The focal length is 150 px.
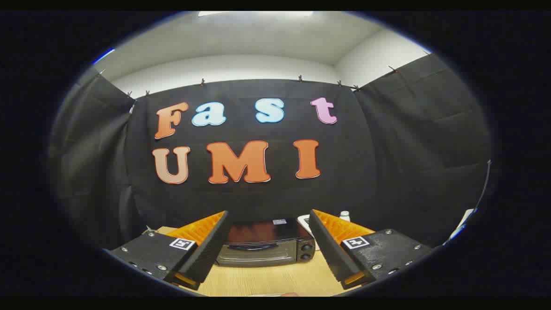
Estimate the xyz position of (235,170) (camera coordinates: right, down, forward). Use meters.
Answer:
(-0.245, 0.108, 0.900)

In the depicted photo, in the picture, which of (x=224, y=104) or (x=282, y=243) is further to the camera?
(x=224, y=104)

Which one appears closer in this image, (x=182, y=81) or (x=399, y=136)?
(x=399, y=136)

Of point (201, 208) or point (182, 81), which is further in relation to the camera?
point (182, 81)

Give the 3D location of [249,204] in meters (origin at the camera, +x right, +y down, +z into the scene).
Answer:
(-0.158, 0.346, 0.883)

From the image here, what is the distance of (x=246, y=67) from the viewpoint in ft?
4.929

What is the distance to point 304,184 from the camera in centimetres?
94.2

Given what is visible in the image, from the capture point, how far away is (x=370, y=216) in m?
0.951

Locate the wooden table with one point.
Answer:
(271,280)

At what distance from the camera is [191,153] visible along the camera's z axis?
2.891 ft

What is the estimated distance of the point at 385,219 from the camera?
0.868 metres

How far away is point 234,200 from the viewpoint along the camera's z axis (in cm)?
87.6

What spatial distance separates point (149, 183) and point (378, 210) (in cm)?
177.6

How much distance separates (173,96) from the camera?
914mm

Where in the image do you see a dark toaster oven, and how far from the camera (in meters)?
[266, 247], 0.386 meters

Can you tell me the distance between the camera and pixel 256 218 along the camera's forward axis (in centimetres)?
87.4

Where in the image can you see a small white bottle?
(344, 216)

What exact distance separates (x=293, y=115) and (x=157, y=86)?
1.676 meters

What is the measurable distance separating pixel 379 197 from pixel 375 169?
0.262 metres

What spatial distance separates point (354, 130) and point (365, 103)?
339mm
